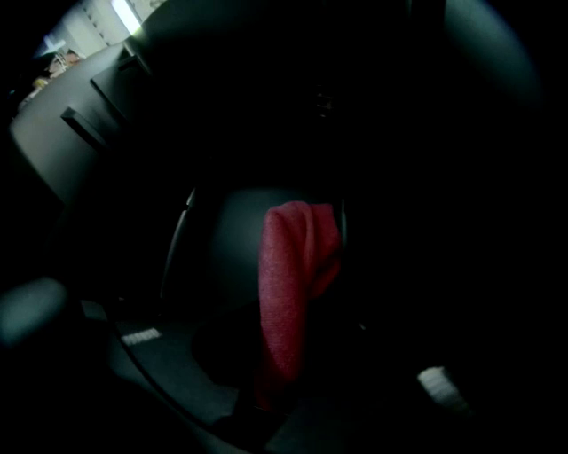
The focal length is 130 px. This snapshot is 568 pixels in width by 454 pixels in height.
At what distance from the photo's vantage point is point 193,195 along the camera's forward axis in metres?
0.22

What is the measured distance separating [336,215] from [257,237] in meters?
0.10

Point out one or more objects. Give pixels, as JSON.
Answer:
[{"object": "cloth", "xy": [297, 275]}]

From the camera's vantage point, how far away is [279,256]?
8.3 centimetres

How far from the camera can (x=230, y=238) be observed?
0.18 metres

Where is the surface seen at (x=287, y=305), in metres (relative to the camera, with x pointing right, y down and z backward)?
(0.001, 0.044, -0.071)

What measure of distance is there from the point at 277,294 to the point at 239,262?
105mm

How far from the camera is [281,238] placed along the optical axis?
87 mm

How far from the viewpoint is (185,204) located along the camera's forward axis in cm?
21.3

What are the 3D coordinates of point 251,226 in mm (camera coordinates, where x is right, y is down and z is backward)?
(-46, -2, -178)

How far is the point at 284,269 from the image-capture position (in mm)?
81

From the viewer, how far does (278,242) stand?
3.38 inches

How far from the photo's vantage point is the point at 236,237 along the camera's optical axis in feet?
0.58
